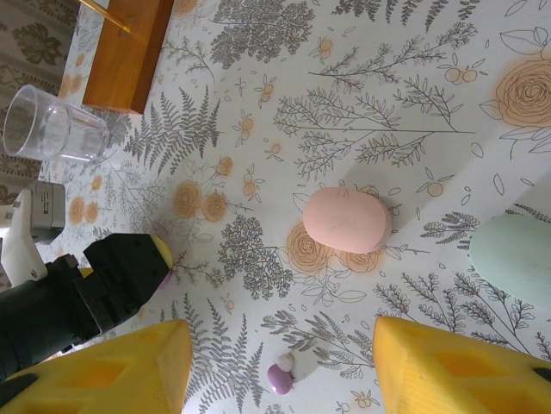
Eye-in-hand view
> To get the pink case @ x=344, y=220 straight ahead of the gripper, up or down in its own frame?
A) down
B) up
A
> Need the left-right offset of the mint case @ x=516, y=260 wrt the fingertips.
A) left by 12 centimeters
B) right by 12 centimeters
B
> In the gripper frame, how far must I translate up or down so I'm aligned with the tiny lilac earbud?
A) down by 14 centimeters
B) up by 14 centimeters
A
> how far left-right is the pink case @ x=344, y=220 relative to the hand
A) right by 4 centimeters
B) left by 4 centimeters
A
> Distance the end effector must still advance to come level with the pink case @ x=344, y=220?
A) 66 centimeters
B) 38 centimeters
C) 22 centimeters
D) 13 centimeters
D
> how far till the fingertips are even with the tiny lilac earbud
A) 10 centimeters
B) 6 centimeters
A
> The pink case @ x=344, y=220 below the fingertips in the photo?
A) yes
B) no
B
